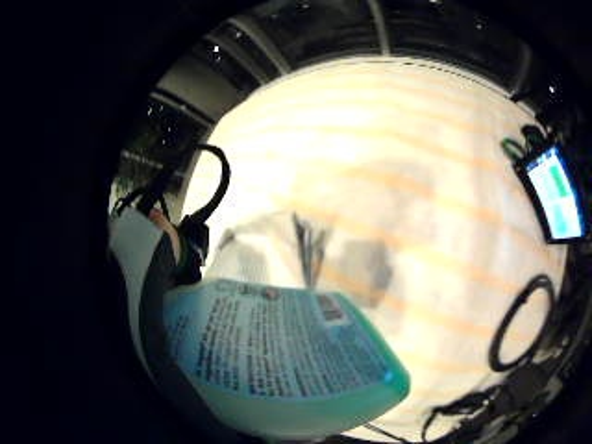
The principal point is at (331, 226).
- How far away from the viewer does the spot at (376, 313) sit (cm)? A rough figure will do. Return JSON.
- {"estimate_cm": 14}
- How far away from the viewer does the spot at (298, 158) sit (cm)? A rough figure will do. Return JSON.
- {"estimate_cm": 20}
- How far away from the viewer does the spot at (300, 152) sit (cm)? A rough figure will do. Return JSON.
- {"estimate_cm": 20}
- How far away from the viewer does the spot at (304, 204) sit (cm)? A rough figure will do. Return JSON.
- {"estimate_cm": 19}
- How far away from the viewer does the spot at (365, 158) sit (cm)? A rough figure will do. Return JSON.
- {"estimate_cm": 16}
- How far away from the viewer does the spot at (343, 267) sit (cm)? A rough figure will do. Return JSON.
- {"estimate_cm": 16}
